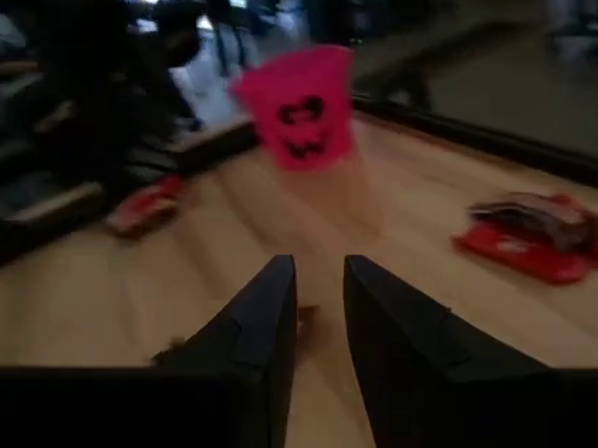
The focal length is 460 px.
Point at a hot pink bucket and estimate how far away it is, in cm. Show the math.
Location: (293, 91)
Endpoints: (257, 132), (349, 90)
Size in pixels = sqrt((349 - 257)**2 + (132 - 90)**2) = 101 px
True size ~ 12.4 cm
Distance from the camera = focal length * true size / size in pixels = 460 * 12.4 / 101 = 56.5 cm
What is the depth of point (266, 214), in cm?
51.7
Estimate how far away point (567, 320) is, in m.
0.28
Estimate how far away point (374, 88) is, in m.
0.68
